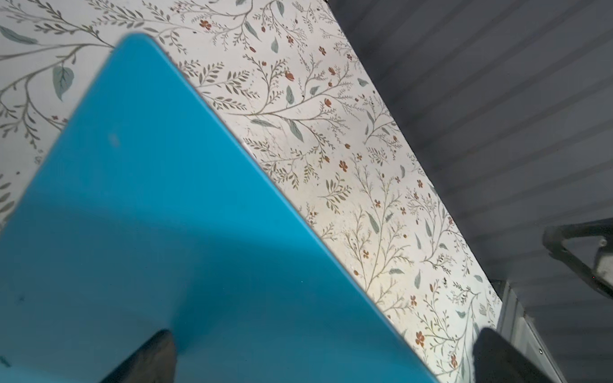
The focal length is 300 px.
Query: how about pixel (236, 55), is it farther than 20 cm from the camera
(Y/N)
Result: Y
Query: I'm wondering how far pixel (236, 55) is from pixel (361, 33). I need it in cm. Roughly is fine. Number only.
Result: 36
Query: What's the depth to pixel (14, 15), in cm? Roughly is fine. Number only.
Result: 26
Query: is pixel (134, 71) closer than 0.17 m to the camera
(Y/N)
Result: Y
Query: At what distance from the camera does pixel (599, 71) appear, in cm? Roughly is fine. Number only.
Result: 42
